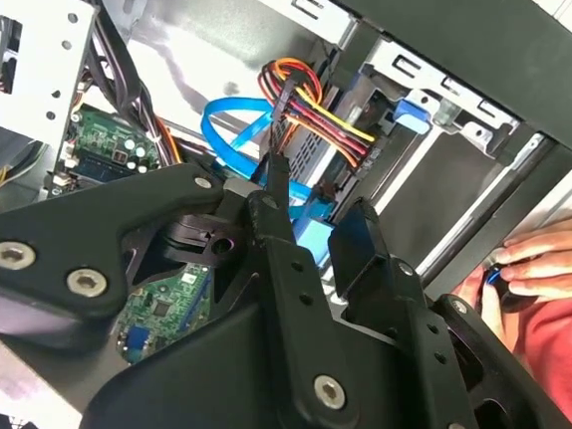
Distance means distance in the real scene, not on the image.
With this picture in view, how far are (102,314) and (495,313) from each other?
0.461 metres

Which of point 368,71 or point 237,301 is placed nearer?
point 237,301

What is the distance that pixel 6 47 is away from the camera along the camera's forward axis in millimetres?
149

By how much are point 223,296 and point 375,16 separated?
0.113 metres

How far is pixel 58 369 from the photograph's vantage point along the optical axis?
62 millimetres

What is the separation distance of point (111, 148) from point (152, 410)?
0.305m

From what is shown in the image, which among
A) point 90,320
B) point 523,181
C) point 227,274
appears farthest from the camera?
point 523,181

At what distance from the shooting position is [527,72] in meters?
0.162

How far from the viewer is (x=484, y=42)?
0.154 metres

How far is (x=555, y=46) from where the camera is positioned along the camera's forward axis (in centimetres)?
15.7

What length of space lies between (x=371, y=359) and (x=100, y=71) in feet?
0.665

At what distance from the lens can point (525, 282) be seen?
42.0cm

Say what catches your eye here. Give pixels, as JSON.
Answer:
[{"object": "blue cable connector", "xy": [313, 235]}]

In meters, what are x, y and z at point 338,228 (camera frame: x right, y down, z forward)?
(0.021, 0.006, 0.156)

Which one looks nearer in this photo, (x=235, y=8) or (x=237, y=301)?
(x=237, y=301)

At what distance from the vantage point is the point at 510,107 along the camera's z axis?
17.0 centimetres

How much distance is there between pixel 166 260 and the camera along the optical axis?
10.9 centimetres

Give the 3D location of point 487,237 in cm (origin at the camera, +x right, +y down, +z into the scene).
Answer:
(10.8, 1.2, 21.0)
